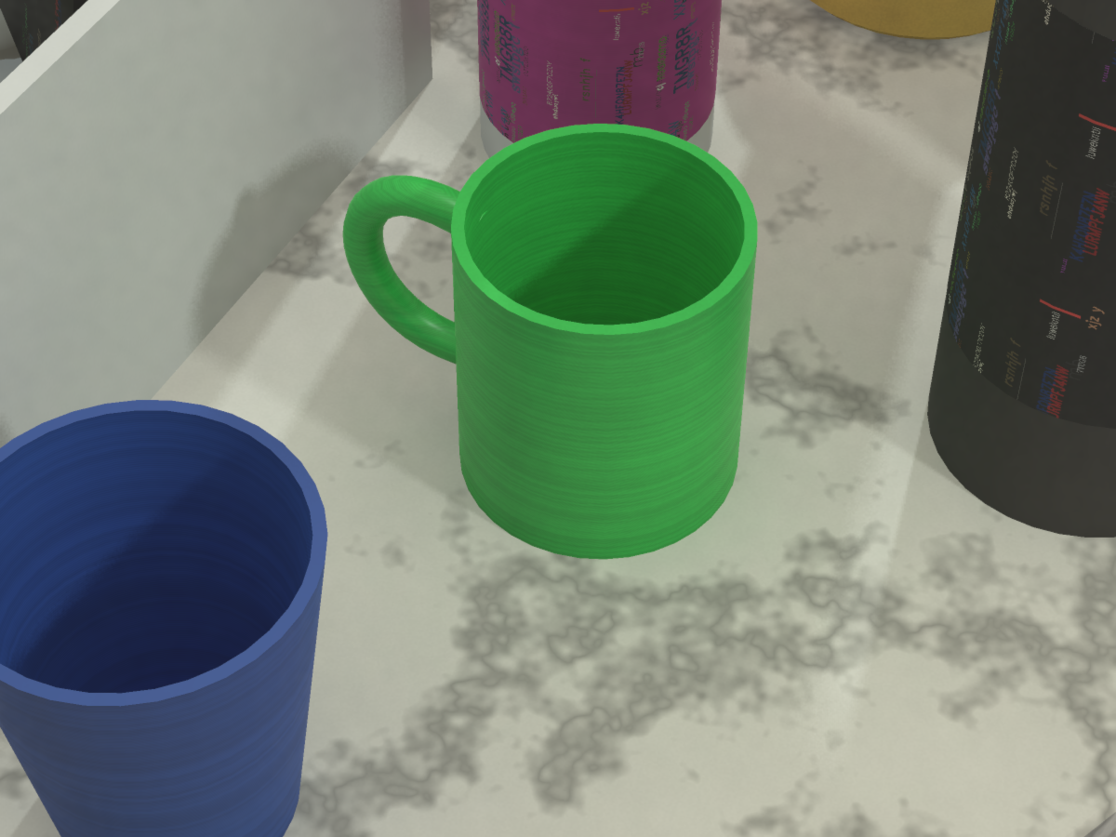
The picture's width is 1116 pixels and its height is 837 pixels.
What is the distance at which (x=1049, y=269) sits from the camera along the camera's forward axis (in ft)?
1.80

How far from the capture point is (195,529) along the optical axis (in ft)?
1.75

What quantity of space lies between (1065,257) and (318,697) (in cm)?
19.7

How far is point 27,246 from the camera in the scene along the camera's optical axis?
555 millimetres

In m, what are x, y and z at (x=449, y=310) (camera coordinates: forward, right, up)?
(0.657, -0.029, 0.029)

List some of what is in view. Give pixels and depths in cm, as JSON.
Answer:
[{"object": "mug", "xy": [572, 392], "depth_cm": 55.7}]

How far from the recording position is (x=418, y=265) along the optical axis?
668mm

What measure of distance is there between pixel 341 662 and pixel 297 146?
15.3 cm

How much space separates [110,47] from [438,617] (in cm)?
15.3

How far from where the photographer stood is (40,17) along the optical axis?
25.43 inches

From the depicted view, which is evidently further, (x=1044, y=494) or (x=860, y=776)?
(x=1044, y=494)

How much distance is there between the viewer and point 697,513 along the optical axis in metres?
0.60

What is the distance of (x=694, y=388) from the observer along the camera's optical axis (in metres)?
0.56

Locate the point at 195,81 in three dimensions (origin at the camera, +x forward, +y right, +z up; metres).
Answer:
(0.597, -0.088, 0.082)

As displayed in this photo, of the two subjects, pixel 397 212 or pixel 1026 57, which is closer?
pixel 1026 57

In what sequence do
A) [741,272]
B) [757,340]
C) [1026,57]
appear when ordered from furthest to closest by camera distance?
[757,340], [741,272], [1026,57]

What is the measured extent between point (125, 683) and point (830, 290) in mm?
221

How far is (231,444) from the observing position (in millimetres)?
515
